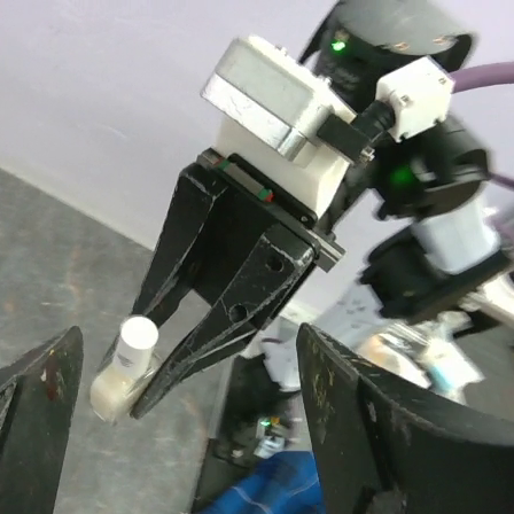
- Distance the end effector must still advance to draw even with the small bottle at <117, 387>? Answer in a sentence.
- Along the gripper's pointing direction, the small bottle at <117, 387> lies ahead of the fingertips by 0.012 m.
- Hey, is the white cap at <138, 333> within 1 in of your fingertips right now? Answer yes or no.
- No
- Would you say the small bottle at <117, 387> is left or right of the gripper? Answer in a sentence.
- Compared with the jaws, the small bottle at <117, 387> is off to the left.
